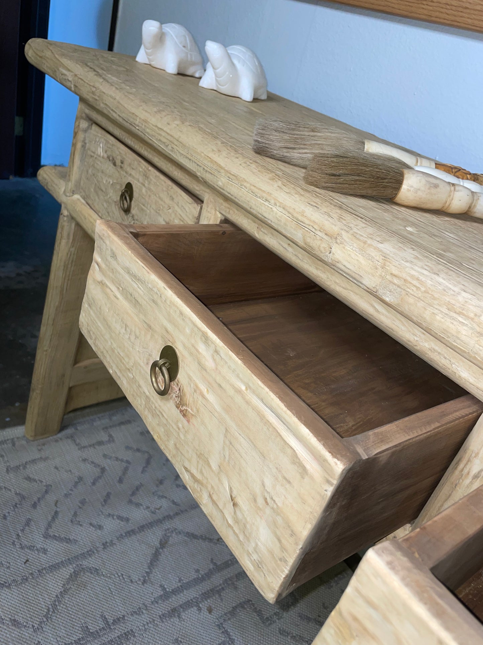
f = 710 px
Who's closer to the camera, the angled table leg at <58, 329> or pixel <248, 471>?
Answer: Pixel <248, 471>.
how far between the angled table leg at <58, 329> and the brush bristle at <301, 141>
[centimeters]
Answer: Around 81.9 centimeters.
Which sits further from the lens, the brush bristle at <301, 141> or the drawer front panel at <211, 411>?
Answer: The brush bristle.
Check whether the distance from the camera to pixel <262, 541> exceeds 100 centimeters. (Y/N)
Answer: N.
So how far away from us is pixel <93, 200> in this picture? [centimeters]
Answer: Around 128.3 centimeters.
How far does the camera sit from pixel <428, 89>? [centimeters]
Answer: Around 125.6 centimeters.
